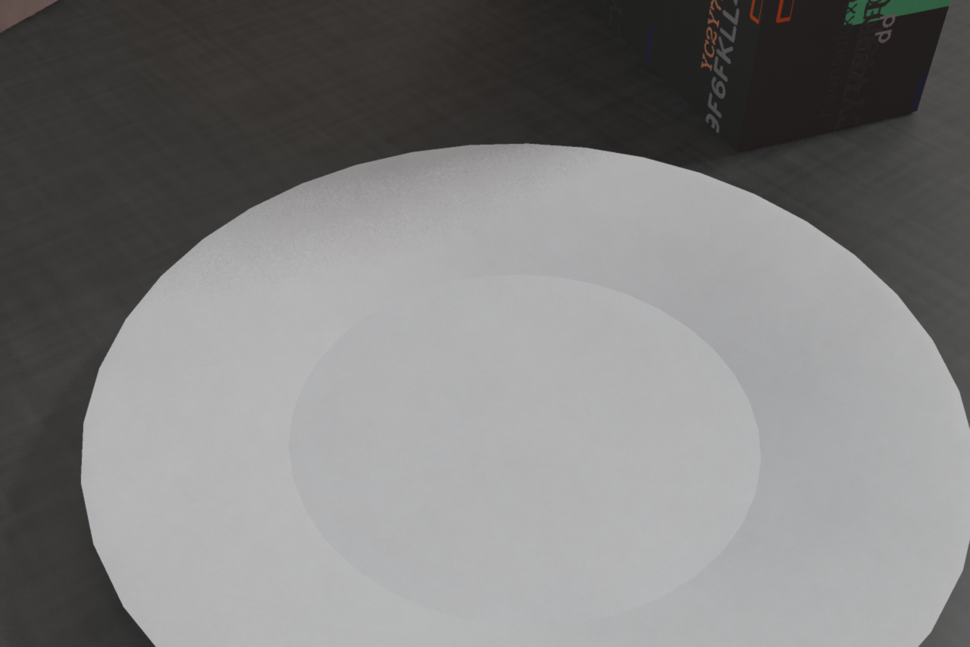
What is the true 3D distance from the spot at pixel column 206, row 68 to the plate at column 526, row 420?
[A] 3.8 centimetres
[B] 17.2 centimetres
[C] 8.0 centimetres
[B]

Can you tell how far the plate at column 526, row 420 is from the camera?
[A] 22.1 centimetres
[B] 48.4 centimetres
[A]

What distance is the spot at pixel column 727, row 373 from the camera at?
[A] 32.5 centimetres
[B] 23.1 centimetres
[B]

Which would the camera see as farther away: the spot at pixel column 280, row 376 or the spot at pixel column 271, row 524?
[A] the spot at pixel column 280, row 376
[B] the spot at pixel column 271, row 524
[A]

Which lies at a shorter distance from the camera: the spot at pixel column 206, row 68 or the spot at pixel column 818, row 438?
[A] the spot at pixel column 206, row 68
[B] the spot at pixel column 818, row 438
[B]

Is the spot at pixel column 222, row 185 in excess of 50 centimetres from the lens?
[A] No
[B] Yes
[A]

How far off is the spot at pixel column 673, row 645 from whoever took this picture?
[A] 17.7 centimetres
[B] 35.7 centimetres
[A]

